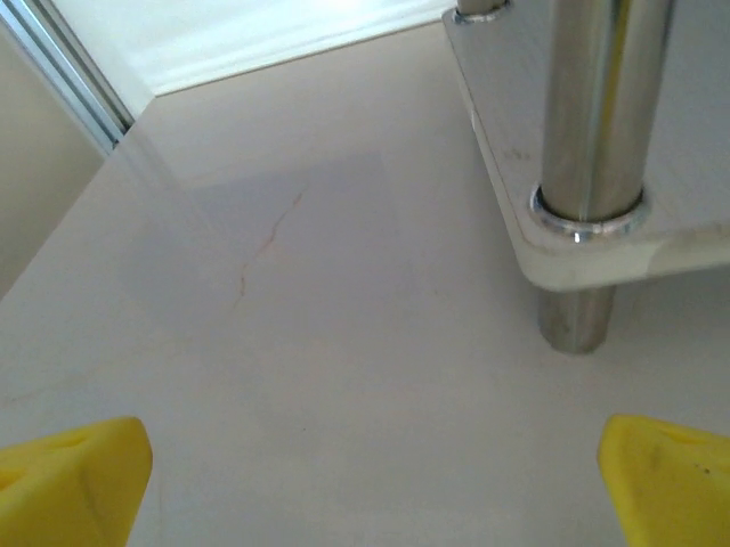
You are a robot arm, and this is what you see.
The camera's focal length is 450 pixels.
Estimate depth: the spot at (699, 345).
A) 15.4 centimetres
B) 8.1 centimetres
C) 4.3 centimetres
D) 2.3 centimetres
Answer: A
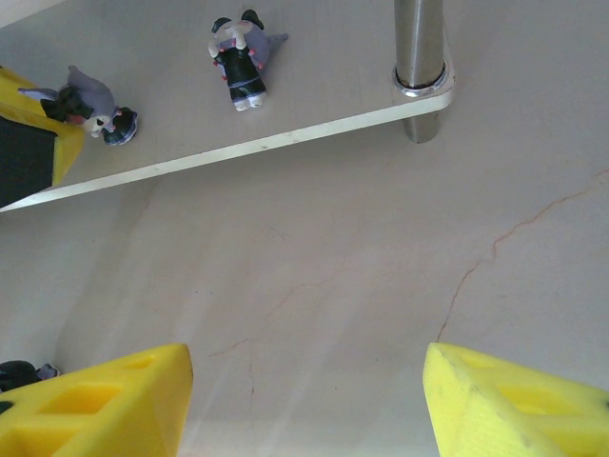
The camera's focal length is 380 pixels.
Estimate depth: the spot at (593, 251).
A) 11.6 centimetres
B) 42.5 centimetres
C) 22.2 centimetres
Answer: C
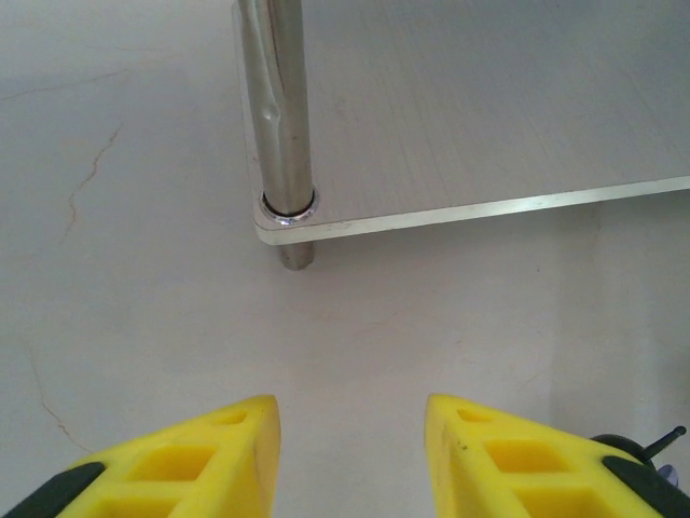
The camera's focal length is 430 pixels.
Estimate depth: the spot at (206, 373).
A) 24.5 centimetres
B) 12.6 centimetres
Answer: A
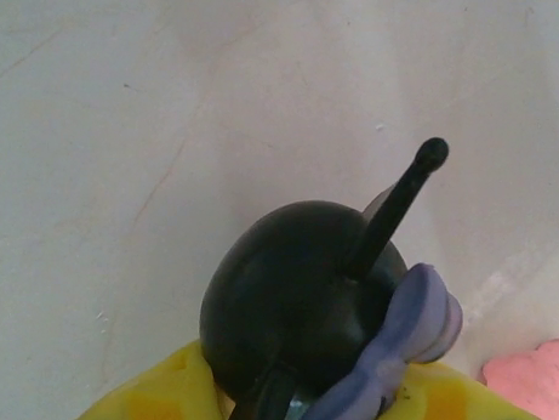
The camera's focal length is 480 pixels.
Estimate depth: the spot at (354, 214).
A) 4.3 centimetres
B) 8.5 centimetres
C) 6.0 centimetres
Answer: B
